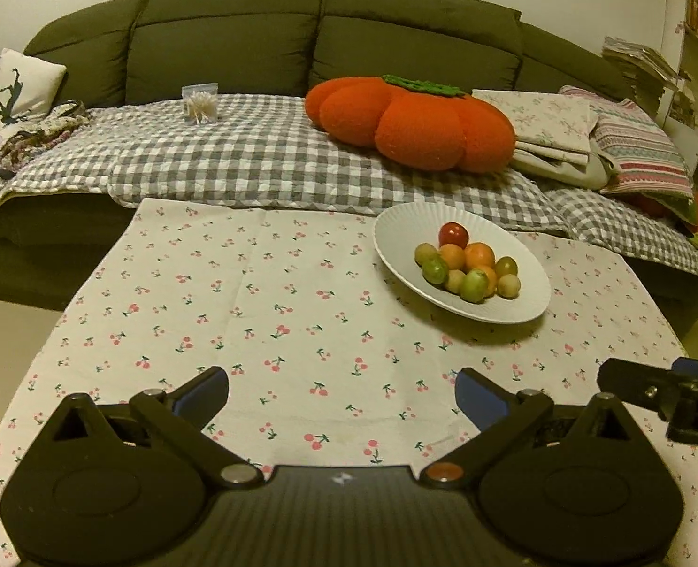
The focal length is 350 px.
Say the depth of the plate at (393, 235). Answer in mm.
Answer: 391
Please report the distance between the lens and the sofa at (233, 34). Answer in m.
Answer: 0.763
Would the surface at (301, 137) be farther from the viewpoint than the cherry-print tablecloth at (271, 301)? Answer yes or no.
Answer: yes
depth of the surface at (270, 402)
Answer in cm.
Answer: 25.5
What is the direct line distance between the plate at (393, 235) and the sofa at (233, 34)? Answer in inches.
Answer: 32.8
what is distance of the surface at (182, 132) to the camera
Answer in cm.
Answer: 51.5
